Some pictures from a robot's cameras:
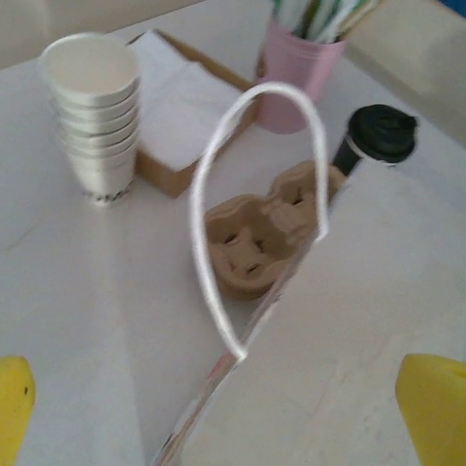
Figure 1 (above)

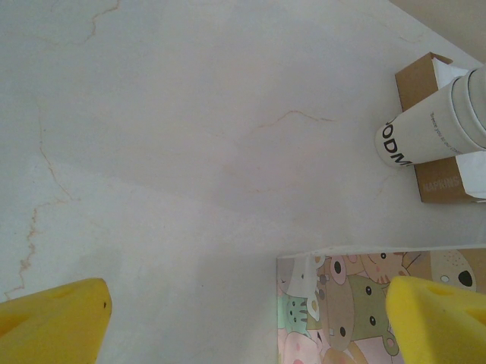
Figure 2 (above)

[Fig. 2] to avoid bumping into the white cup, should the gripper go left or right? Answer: left
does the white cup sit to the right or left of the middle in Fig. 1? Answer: left
